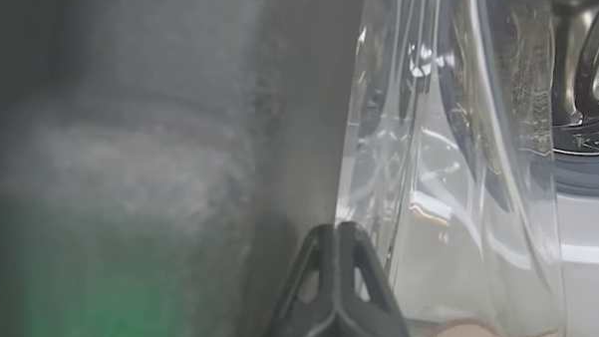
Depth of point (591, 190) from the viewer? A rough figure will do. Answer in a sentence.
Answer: Its depth is about 516mm.
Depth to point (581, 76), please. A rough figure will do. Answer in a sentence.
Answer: The depth is 815mm.
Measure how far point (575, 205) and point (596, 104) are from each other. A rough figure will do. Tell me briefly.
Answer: Best guess: 396mm.
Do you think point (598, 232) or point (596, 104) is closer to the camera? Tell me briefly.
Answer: Looks like point (598, 232).
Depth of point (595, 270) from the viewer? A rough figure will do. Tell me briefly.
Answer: About 541mm.
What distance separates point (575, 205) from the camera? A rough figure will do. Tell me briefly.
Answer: 528mm or so.
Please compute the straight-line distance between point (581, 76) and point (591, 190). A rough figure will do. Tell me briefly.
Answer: Somewhere around 388mm.
